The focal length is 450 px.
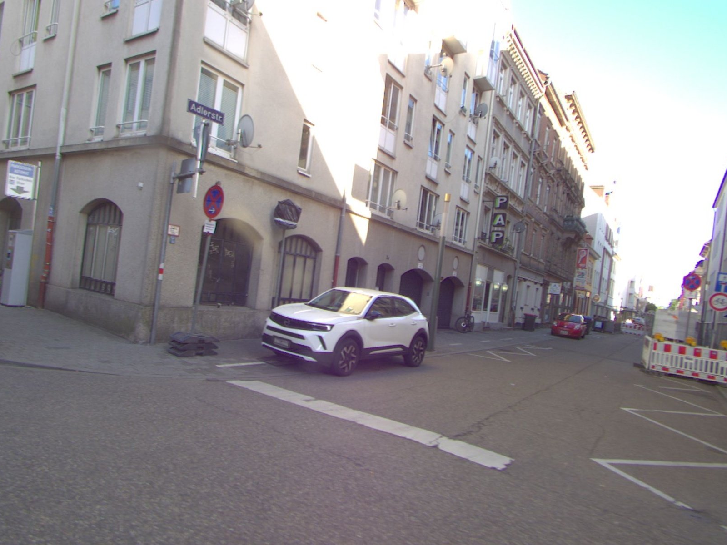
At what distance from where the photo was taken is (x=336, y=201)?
1226cm

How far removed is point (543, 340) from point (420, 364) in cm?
1676

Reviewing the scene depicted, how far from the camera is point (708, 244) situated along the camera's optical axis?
57973 mm

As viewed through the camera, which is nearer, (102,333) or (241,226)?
(102,333)

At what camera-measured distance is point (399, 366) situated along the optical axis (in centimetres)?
1004

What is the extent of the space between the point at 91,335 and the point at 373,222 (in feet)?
27.7

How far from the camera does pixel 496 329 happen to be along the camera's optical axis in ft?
82.4

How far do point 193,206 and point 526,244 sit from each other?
2461 cm

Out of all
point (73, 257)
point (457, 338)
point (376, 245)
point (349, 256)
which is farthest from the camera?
point (457, 338)

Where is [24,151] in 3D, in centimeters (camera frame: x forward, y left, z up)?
(1057, 813, 278)

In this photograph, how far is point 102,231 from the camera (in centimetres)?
936

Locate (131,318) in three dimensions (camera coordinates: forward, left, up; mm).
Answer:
(8171, 4317, -827)

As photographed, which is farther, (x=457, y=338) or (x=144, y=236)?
(x=457, y=338)

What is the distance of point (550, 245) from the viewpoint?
35.1 m

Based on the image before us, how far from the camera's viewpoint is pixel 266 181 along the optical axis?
10143 mm

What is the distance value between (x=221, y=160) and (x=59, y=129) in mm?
4094

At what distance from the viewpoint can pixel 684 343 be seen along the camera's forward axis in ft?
52.7

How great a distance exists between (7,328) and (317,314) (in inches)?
210

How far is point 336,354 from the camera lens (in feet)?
25.5

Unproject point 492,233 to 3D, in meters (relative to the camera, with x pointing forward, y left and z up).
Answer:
(21.39, -6.07, 1.76)

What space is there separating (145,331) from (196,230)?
2116 millimetres

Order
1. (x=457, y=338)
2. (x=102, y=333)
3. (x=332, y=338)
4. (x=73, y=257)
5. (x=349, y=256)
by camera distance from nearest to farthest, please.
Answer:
(x=332, y=338), (x=102, y=333), (x=73, y=257), (x=349, y=256), (x=457, y=338)

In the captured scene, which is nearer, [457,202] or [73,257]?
[73,257]
